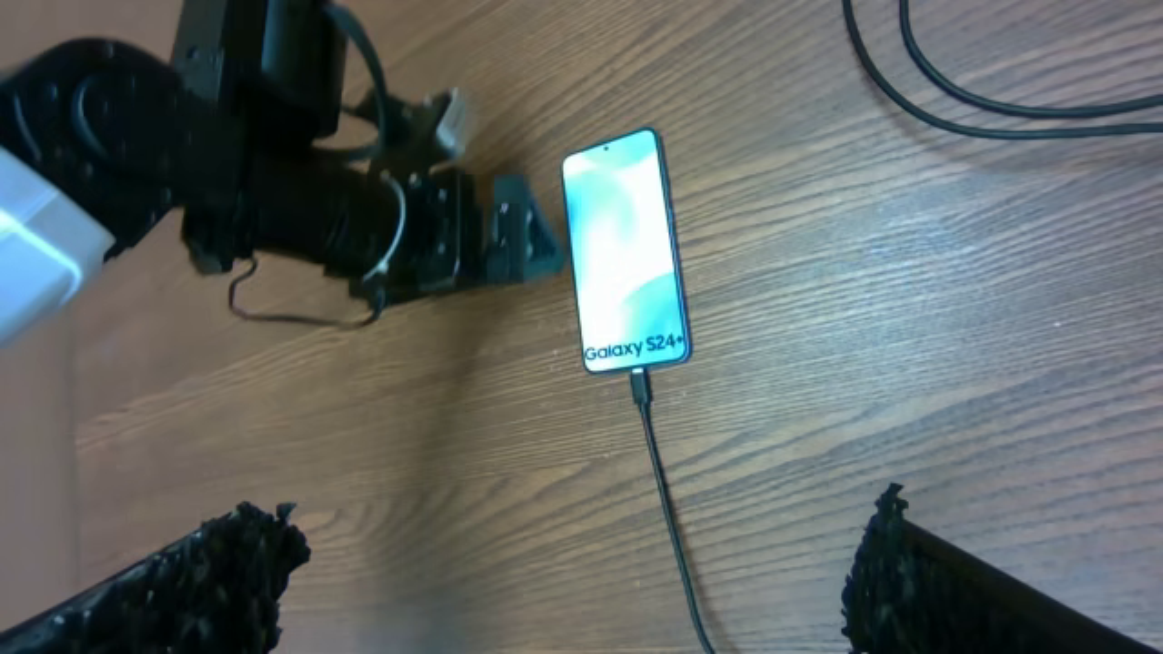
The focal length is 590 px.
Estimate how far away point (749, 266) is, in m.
0.364
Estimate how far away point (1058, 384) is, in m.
0.290
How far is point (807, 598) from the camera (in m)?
0.334
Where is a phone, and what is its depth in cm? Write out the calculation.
Location: (620, 215)
Edge pixels: (609, 141), (639, 366)
Span in the image = sqrt((639 - 609)**2 + (366 - 141)**2) = 227 px
Physical span ~ 15.7 cm
Depth = focal length * physical span / span in the image = 590 * 15.7 / 227 = 40.8 cm
